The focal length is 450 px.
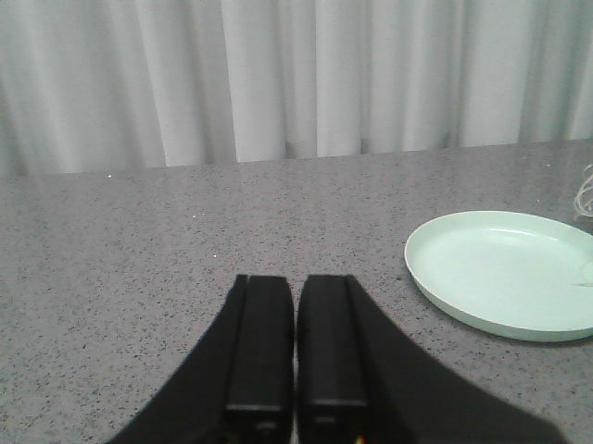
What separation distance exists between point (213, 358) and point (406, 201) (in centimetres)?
51.2

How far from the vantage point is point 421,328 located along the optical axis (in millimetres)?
362

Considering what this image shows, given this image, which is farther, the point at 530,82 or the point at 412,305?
the point at 530,82

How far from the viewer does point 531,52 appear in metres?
0.670

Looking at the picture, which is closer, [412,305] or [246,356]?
[246,356]

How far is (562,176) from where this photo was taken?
604 mm

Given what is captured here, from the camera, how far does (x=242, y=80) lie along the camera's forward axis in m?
0.676

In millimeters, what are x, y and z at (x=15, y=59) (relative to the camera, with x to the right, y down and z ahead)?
(-416, -209, 675)

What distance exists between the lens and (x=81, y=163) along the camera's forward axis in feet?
2.449

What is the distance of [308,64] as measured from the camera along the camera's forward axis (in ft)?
2.285

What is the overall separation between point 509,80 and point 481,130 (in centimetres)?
8.4

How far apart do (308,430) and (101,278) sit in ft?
1.410

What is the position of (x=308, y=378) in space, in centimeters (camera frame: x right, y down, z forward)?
(0.2, 3.1, 8.1)

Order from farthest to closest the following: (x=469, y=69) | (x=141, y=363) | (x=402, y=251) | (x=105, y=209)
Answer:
(x=469, y=69)
(x=105, y=209)
(x=402, y=251)
(x=141, y=363)

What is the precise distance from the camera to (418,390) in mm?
68

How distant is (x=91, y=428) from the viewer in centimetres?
30.0

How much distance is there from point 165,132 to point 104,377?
447mm

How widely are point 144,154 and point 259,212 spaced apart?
0.977 ft

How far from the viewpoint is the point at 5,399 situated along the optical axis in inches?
12.85

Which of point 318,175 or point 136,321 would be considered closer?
point 136,321

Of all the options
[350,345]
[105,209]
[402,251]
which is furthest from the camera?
[105,209]

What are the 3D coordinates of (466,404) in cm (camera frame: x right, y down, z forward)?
(2.4, 2.9, 6.6)

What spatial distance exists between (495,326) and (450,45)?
48.4cm
